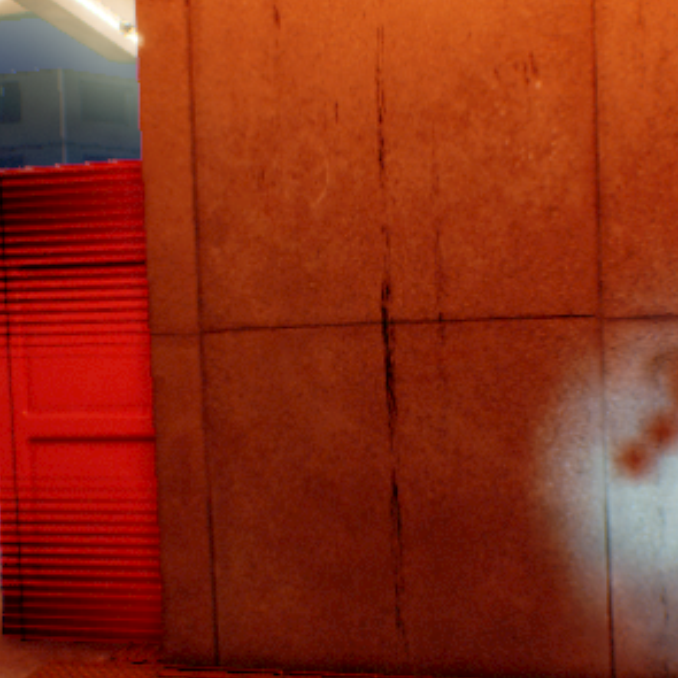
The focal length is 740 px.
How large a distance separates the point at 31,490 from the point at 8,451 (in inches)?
7.8

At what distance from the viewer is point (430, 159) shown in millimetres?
2651

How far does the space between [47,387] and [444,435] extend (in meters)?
1.73

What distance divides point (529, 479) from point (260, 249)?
4.29ft

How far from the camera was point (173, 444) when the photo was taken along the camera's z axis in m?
2.92

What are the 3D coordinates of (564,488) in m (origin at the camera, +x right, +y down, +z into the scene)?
(0.81, 0.53, 2.60)

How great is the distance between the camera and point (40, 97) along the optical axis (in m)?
30.2

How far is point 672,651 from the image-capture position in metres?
2.54

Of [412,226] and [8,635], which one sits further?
[8,635]

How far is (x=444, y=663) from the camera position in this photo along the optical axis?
8.93 ft

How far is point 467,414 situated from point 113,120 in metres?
32.2

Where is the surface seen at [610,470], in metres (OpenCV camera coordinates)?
(0.96, 0.46, 2.56)

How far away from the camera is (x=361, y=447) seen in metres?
2.75

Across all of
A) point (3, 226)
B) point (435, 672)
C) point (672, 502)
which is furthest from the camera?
point (3, 226)

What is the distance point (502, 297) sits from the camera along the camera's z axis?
262 cm

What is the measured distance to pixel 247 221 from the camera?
2813 millimetres

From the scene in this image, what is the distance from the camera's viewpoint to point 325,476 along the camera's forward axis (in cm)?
279

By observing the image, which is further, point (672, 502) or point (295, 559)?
point (295, 559)

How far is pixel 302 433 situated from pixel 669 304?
4.60ft

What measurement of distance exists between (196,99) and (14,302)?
1.20 metres

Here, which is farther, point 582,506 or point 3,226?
point 3,226

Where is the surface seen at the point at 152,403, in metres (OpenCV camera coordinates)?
(-0.77, 0.27, 3.11)

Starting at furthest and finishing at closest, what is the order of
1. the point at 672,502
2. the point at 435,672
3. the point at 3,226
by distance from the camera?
the point at 3,226
the point at 435,672
the point at 672,502
